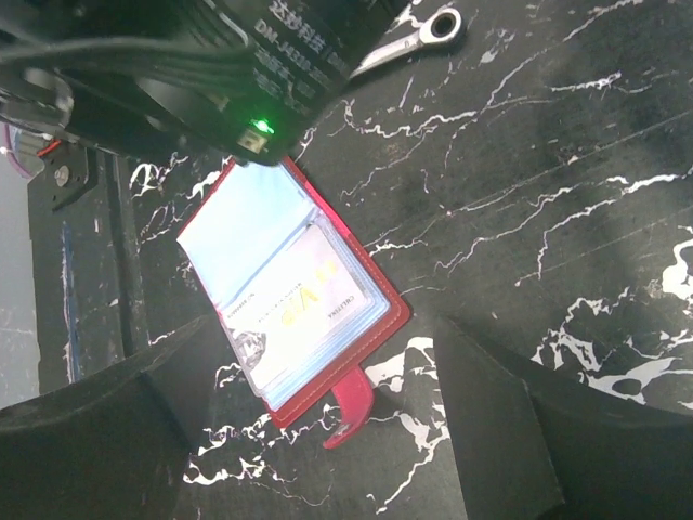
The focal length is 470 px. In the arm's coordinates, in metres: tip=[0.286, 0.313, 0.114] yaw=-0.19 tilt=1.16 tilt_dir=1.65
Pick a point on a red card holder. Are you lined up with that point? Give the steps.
Red card holder: pixel (342, 378)
Where the gripper would land, going straight down: (429, 338)
Gap right in the image ≈ -0.048 m
Gap up in the image ≈ -0.019 m
Image right, in the arm's axes = (cos(yaw), sin(yaw)) = (cos(-0.19), sin(-0.19)) = (0.982, -0.189)
Image up, in the arm's axes = (-sin(yaw), cos(yaw)) = (0.189, 0.982)
Move = gap right × image right + gap up × image up = -0.048 × (0.982, -0.189) + (-0.019) × (0.189, 0.982) = (-0.051, -0.010) m
Goal = tip + move = (0.286, 0.313) + (-0.051, -0.010) = (0.235, 0.303) m
Distance to move = √((-0.051)² + (-0.010)²) = 0.052 m
Lined up (within 0.02 m)? 0.052 ≥ 0.02, so no
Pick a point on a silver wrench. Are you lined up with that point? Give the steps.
Silver wrench: pixel (437, 33)
Where the gripper would land, going straight down: (429, 338)
Gap right in the image ≈ 0.017 m
Gap up in the image ≈ 0.159 m
Image right, in the arm's axes = (cos(yaw), sin(yaw)) = (cos(-0.19), sin(-0.19)) = (0.982, -0.189)
Image up, in the arm's axes = (-sin(yaw), cos(yaw)) = (0.189, 0.982)
Move = gap right × image right + gap up × image up = 0.017 × (0.982, -0.189) + 0.159 × (0.189, 0.982) = (0.047, 0.153) m
Goal = tip + move = (0.286, 0.313) + (0.047, 0.153) = (0.333, 0.466) m
Distance to move = √(0.047² + 0.153²) = 0.160 m
Lined up (within 0.02 m)? 0.160 ≥ 0.02, so no
